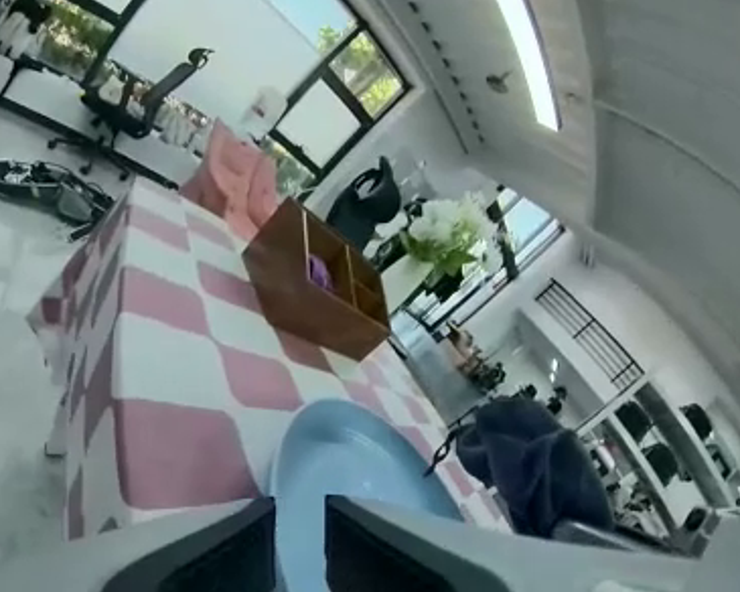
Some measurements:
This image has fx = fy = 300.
Question: does the camera sit more than 2 feet from the plate at (355, 455)
Answer: No.

Question: does the camera sit more than 7 feet from the spot at pixel (538, 339)
Answer: Yes.

Question: does the camera sit more than 11 feet from the spot at pixel (262, 183)
Answer: No.

Question: does the camera sit more than 20 feet from the spot at pixel (459, 78)
Answer: No.

